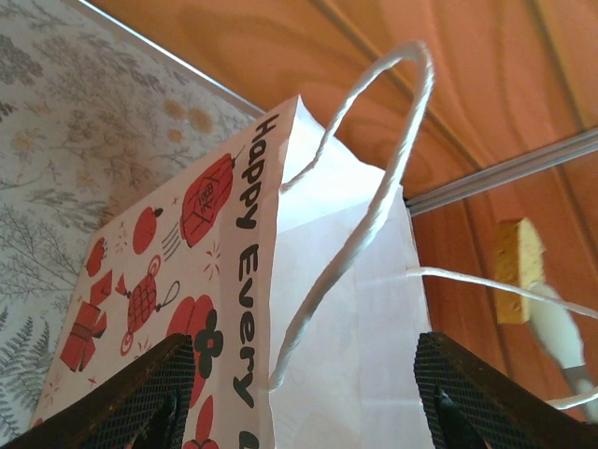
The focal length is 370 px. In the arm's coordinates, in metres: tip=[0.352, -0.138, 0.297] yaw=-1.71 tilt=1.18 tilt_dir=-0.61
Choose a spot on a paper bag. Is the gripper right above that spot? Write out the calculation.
Paper bag: at (181, 264)
Going straight down, the gripper lands at: (15, 398)
Error right in the image: about 0.020 m
Error up in the image: about 0.062 m
Image right, in the arm's axes = (cos(yaw), sin(yaw)) = (cos(-1.71), sin(-1.71)) = (-0.139, -0.990)
Image up, in the arm's axes = (-sin(yaw), cos(yaw)) = (0.990, -0.139)
Move = error right * image right + error up * image up = 0.020 * (-0.139, -0.990) + 0.062 * (0.990, -0.139) = (0.059, -0.028) m
New position = tip + move = (0.352, -0.138) + (0.059, -0.028) = (0.411, -0.166) m
Distance to move = sqrt(0.059^2 + (-0.028)^2) = 0.065 m
Lined up (within 0.02 m)? 0.065 >= 0.02, so no
